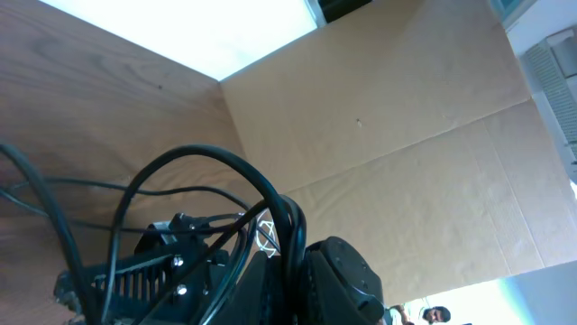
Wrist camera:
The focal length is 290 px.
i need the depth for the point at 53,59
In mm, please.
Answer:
432 millimetres
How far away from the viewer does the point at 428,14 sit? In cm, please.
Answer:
75.4 centimetres
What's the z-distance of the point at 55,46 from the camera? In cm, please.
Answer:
44.3 centimetres
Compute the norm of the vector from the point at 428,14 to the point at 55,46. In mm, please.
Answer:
810 millimetres
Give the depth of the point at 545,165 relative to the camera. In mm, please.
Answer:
710 millimetres
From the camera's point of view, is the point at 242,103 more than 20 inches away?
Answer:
yes
